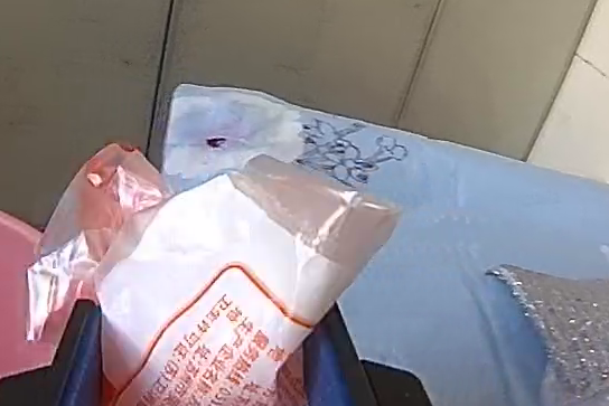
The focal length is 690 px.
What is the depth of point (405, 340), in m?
0.295
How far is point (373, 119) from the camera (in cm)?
100.7
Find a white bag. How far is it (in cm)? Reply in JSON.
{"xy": [214, 315], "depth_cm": 10.4}
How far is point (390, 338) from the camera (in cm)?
29.5
